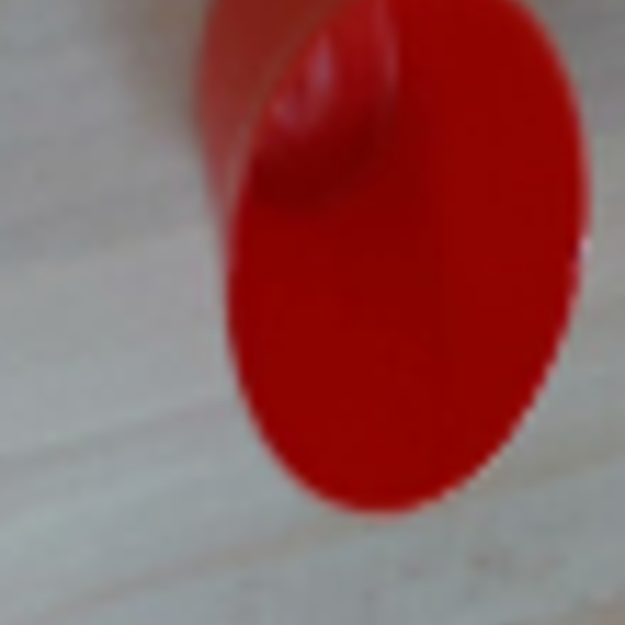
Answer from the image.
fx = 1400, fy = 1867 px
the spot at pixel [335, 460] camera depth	11.4 in
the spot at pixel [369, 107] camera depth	13.7 in
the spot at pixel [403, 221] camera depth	13.3 in
